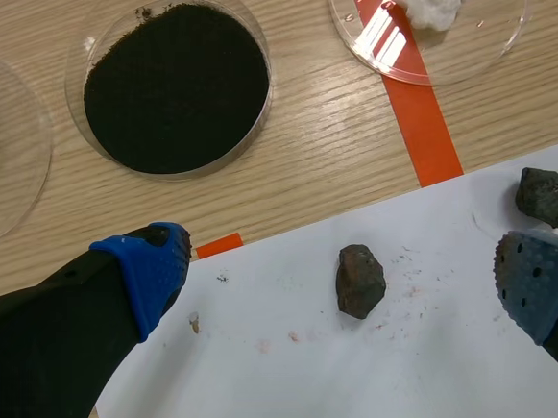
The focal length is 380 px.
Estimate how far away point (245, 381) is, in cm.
15.8
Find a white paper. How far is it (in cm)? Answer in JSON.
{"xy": [306, 394], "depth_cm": 15.7}
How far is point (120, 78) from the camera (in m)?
0.17
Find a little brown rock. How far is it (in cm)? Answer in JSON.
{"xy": [361, 281], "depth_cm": 13.9}
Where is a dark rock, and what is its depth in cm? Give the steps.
Location: (544, 195)
Edge pixels: (539, 220), (552, 171)
Apparent size = √((552 - 539)² + (220 - 171)²) = 51 px
Actual size ≈ 2.0 cm
Depth = focal length · actual size / apparent size = 380 · 2.0 / 51 = 14.9 cm
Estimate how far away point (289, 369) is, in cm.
15.8
